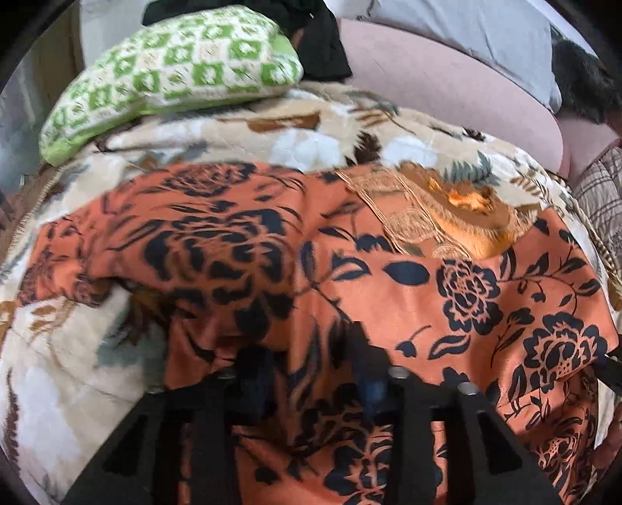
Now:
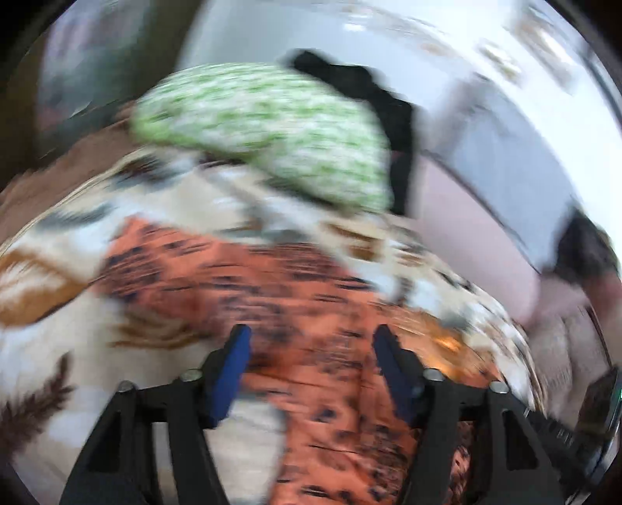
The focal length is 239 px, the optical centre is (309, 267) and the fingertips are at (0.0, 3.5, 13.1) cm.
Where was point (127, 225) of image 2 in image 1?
[36, 239]
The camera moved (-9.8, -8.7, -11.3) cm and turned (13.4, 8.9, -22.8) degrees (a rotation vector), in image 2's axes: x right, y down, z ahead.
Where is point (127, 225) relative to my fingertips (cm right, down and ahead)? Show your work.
Same point in image 1: (36, 239)
Lens distortion: too large to triangulate
Depth ≈ 22.2 cm
Right of the camera ≈ -21.9 cm
Down from the camera ≈ -5.1 cm
From the fingertips = (right, down, depth) - fingertips = (-21.9, -5.1, 22.2) - (0.0, 3.5, 13.1) = (-21.9, -8.6, 9.1) cm
Between the fingers? no
